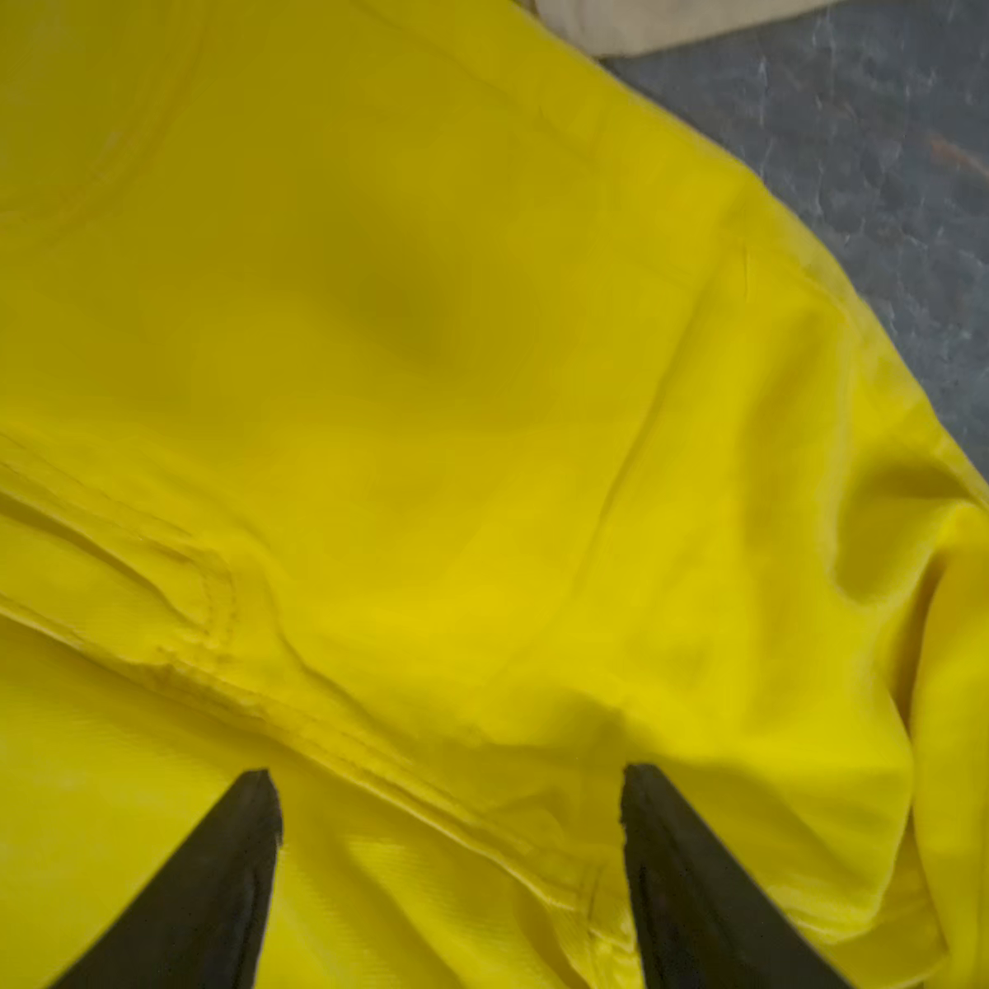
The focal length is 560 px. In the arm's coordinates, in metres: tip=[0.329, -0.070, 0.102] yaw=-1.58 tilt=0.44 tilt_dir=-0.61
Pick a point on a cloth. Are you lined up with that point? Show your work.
Cloth: at (283, 355)
Going straight down, the gripper lands at: (367, 631)
Offset right in the picture ≈ -0.023 m
Offset up in the picture ≈ 0.079 m
Picture right, in the arm's axes = (cos(yaw), sin(yaw)) = (cos(-1.58), sin(-1.58)) = (-0.009, -1.000)
Picture up, in the arm's axes = (-sin(yaw), cos(yaw)) = (1.000, -0.009)
Move = offset right * picture right + offset up * picture up = -0.023 * (-0.009, -1.000) + 0.079 * (1.000, -0.009) = (0.079, 0.022) m
New position = tip + move = (0.329, -0.070) + (0.079, 0.022) = (0.408, -0.048) m
Distance to move = sqrt(0.079^2 + 0.022^2) = 0.082 m
Lined up (within 0.02 m)? 0.082 >= 0.02, so no
